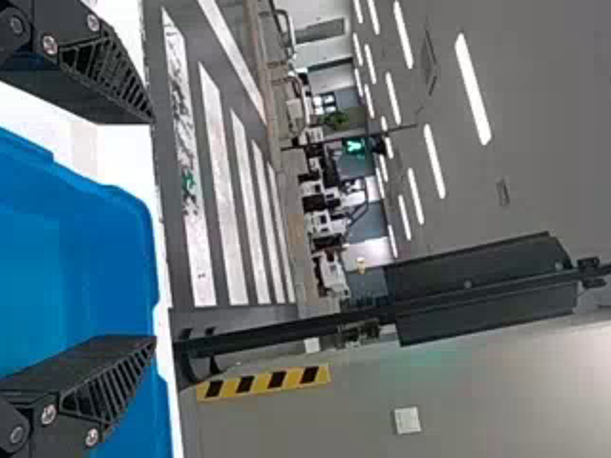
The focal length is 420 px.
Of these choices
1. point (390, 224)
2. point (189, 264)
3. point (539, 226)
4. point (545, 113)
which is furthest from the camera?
point (390, 224)

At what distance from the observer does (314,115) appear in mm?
7561

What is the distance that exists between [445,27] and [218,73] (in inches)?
112.07

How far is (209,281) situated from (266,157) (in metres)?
3.796

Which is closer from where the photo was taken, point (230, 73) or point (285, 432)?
point (285, 432)

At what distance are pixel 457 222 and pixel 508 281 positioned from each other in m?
4.674

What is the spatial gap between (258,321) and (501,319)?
112.67 inches

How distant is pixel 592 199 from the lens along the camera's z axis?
9.443ft

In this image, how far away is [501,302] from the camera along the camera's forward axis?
1650 mm

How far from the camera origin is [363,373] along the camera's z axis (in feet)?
7.590

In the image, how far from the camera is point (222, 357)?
2.926 m

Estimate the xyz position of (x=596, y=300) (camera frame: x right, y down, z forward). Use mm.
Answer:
(2077, 512, 2951)

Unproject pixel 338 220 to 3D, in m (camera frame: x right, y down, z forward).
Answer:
(0.640, -0.165, 8.014)

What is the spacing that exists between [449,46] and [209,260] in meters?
4.033

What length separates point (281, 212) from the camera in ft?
22.620

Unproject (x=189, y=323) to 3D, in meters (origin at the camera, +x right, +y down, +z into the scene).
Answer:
(-0.713, 0.584, 2.551)

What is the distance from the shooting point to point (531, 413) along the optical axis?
2.157m

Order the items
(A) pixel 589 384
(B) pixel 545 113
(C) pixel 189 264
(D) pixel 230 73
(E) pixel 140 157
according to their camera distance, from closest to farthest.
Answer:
(E) pixel 140 157
(A) pixel 589 384
(C) pixel 189 264
(B) pixel 545 113
(D) pixel 230 73

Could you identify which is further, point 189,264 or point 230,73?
point 230,73

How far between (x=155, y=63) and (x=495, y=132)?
3.324m

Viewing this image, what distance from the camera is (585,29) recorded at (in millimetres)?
2655

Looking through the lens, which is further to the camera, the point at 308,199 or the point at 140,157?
the point at 308,199

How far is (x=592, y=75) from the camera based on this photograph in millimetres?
2647
